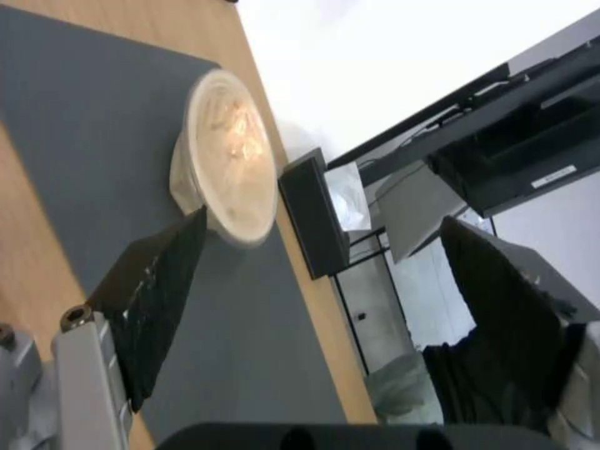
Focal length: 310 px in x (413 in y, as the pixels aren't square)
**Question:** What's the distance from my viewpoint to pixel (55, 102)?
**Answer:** approximately 229 millimetres

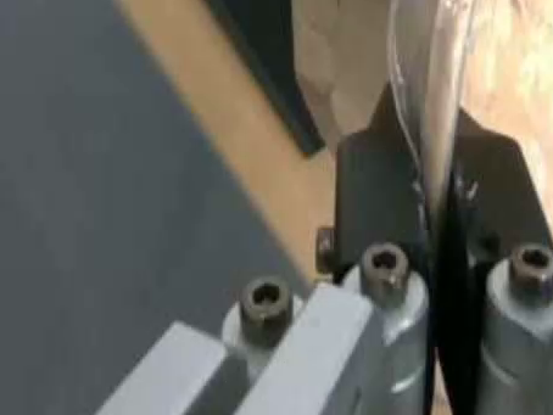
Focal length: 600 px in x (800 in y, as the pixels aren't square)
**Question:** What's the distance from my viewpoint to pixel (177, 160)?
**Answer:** approximately 368 millimetres

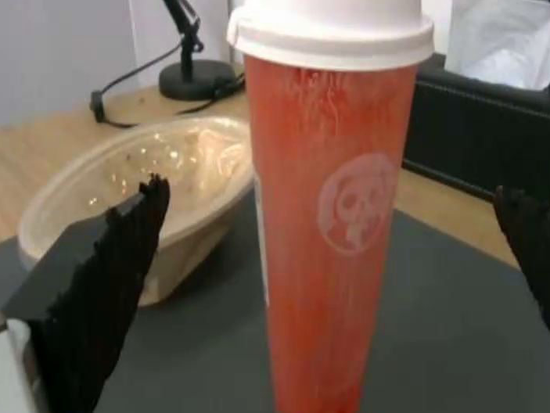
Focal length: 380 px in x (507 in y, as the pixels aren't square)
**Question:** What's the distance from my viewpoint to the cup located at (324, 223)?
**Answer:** approximately 155 millimetres

